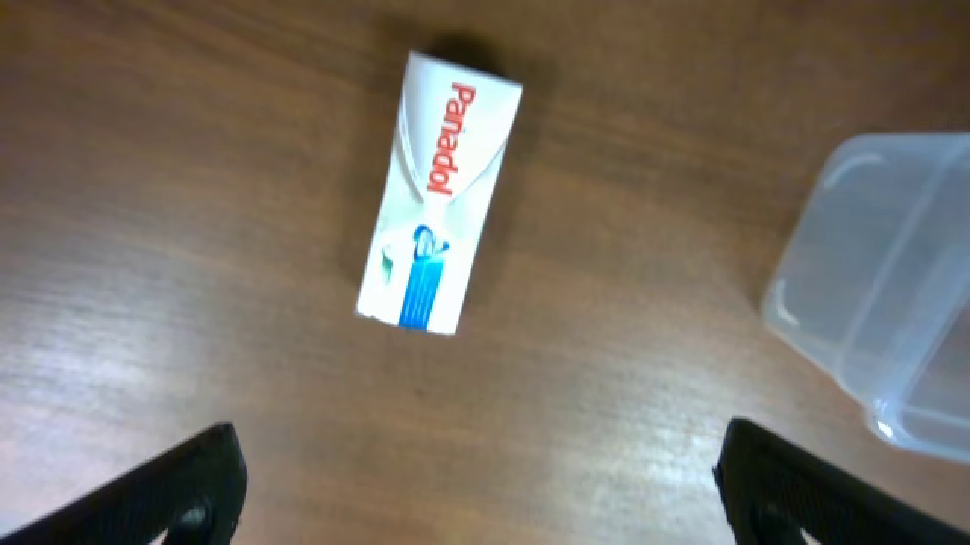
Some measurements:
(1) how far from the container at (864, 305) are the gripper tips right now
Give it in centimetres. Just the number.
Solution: 19.3
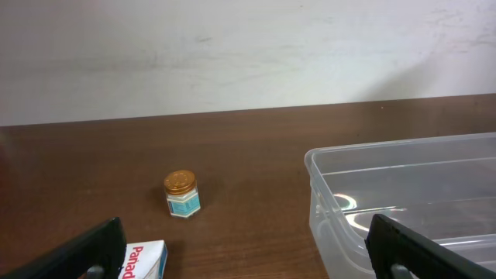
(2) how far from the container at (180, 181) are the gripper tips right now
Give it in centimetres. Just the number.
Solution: 23.0
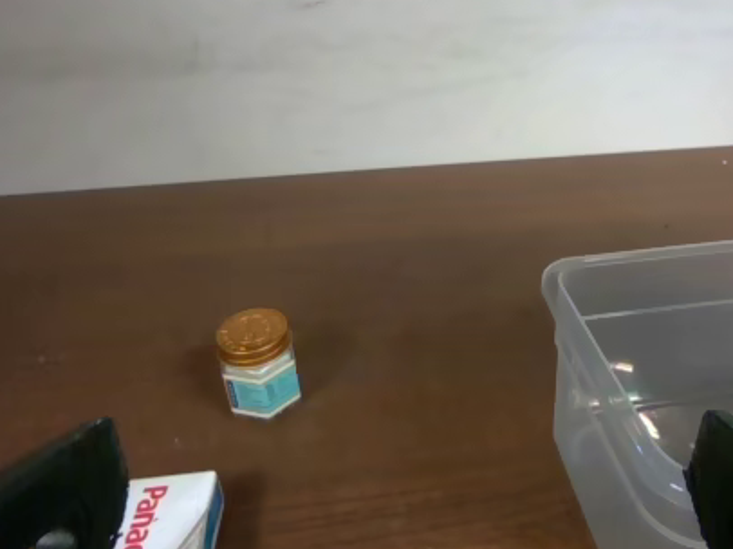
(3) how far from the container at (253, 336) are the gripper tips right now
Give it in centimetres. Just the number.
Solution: 22.9
